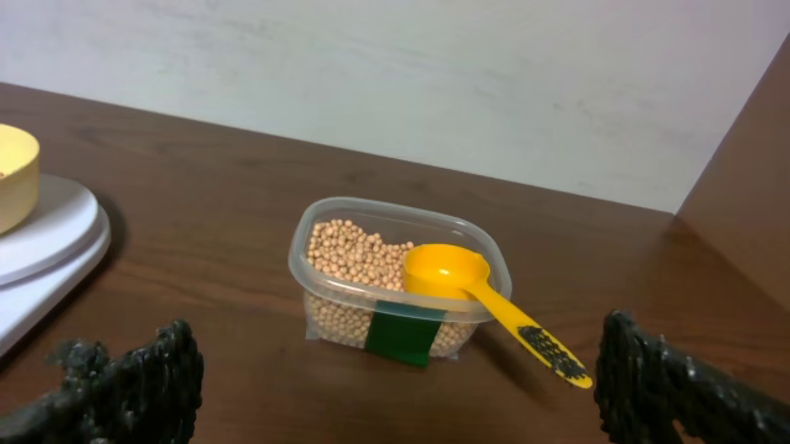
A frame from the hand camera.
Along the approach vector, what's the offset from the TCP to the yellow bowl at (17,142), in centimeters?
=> 21.6
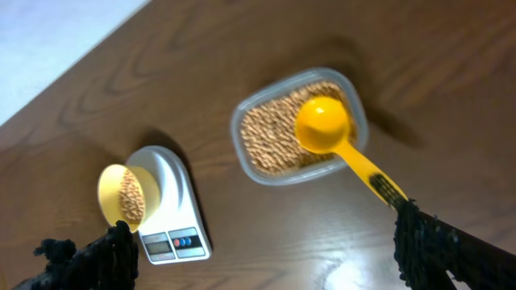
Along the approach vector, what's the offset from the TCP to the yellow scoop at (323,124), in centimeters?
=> 22.2
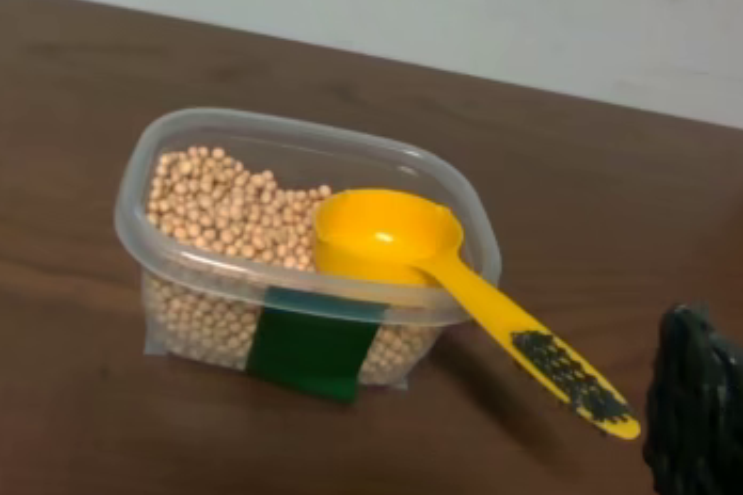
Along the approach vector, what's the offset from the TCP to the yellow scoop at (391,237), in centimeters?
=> 18.1
